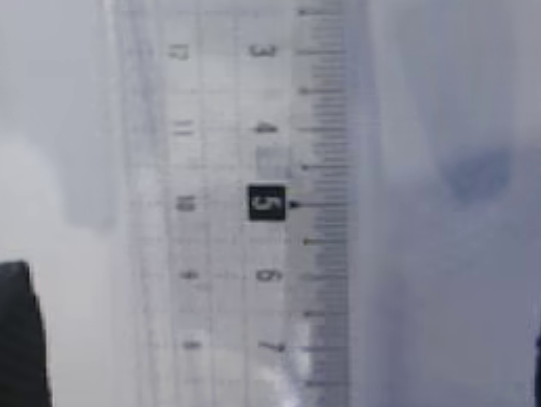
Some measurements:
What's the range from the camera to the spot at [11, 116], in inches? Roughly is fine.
5 in
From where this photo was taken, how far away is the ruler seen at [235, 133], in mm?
133 mm
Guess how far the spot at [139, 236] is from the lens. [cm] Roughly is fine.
14 cm
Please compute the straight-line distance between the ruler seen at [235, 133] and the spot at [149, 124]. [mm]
12 mm
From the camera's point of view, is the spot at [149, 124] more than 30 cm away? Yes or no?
no
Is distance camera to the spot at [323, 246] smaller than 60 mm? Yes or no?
no
